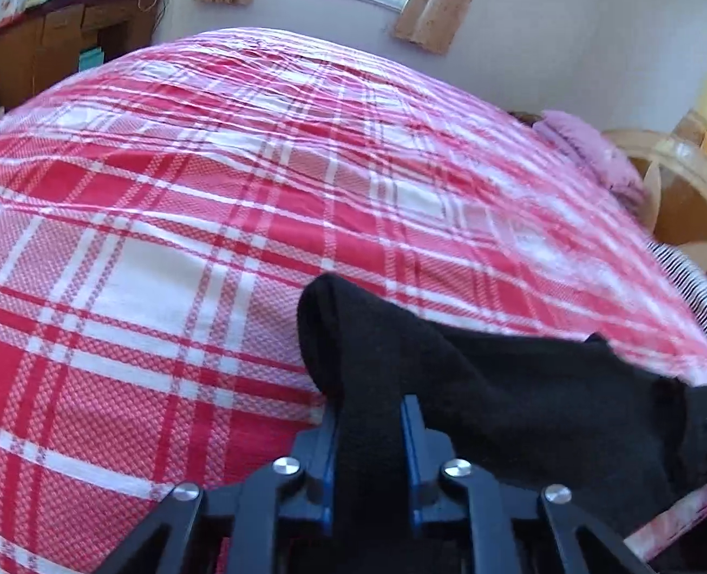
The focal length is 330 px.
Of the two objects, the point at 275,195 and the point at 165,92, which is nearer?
the point at 275,195

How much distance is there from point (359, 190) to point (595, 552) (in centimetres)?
24.9

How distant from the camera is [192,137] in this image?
21.3 cm

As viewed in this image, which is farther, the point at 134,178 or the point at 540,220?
the point at 540,220

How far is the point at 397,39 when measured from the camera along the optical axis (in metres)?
1.627

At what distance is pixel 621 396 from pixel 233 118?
1.320 feet

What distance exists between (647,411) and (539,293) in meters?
0.153

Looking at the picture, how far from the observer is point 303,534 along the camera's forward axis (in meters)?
0.060

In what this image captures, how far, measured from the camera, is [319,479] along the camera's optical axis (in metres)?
0.070

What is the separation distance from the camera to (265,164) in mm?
221

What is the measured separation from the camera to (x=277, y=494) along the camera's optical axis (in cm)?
6.4

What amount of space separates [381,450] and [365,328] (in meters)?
0.046

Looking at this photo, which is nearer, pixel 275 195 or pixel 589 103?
pixel 275 195

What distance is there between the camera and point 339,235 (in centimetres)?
19.6

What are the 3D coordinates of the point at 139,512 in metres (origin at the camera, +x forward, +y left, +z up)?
(0.071, 0.071, -0.069)

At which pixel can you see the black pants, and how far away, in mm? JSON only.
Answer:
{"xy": [518, 382], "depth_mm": 159}

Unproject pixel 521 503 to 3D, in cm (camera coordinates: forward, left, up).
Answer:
(6.1, -4.1, -5.3)

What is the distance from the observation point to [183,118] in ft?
0.763
